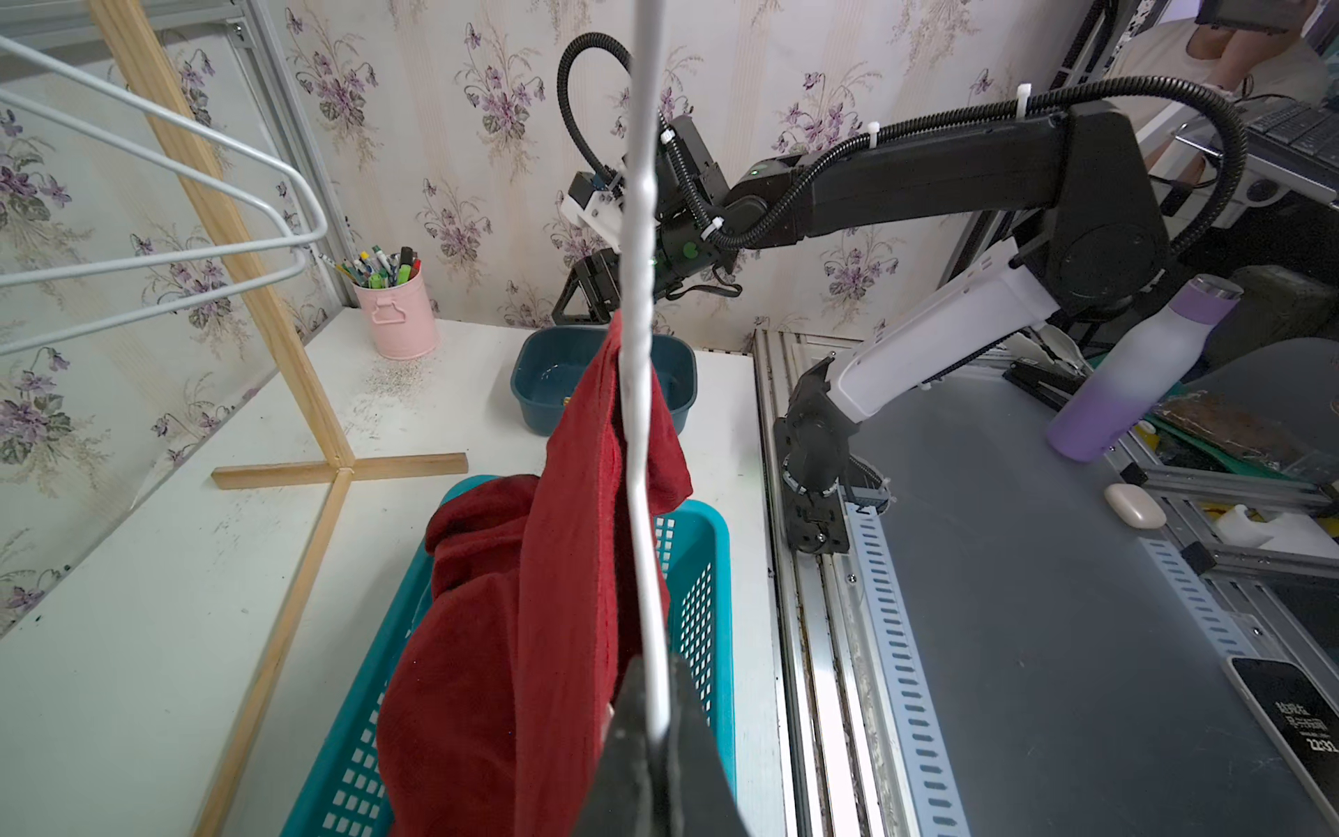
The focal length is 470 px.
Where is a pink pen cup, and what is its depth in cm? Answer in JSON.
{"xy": [397, 309], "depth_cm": 66.5}
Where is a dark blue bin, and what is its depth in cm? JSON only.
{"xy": [560, 350], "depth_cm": 70.9}
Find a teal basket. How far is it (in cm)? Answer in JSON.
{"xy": [341, 803], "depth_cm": 29.5}
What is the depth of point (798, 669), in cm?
45.2
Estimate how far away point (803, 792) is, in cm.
39.2
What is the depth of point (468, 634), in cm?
28.8
